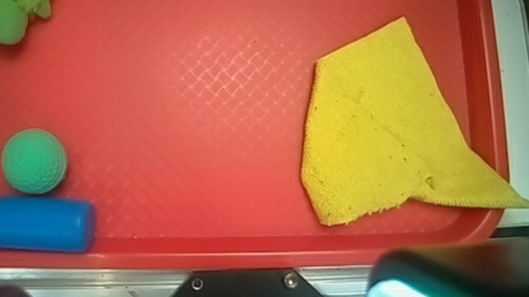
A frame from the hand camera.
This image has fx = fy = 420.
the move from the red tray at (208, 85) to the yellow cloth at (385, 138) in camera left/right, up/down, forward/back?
11.9cm right / 3.7cm down / 0.8cm back
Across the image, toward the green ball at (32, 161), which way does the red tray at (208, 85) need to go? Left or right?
left
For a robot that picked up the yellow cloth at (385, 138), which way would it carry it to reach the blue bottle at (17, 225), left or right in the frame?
left
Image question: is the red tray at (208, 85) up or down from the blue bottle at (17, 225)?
up
